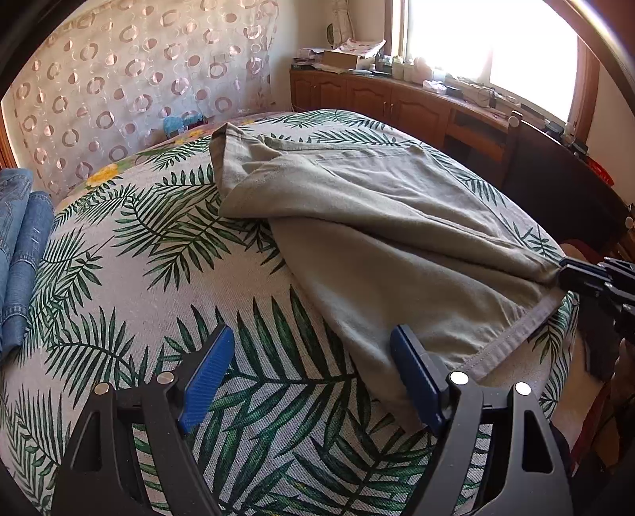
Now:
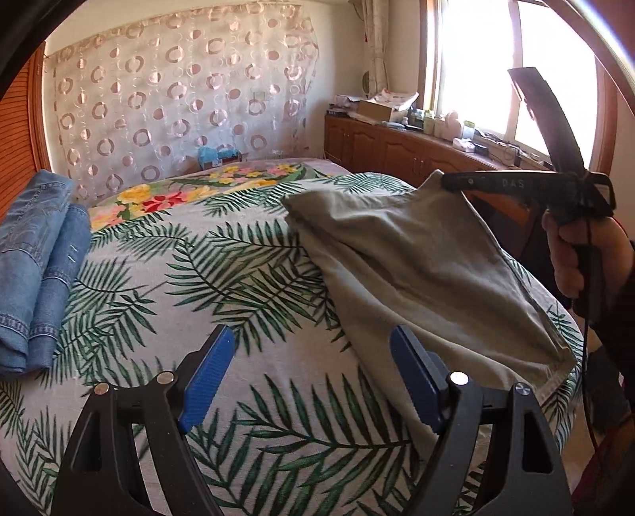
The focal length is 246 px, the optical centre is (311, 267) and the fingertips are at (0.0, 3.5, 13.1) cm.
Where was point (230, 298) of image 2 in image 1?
[166, 237]
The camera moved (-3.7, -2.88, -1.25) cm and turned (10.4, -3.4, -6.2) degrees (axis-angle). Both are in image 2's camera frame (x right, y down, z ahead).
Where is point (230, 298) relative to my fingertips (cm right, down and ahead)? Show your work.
Match in image 1: (166, 237)
Lens distortion: too large to triangulate
Depth ≈ 18.9 cm
Right of the camera ≈ -6.5 cm
Down from the camera ≈ 2.5 cm
Offset = (right, down, depth) − fingertips = (-6.5, 2.5, 18.9) − (0.0, 3.5, 13.1) = (-6.5, -1.0, 5.8) cm
Between the fingers? no
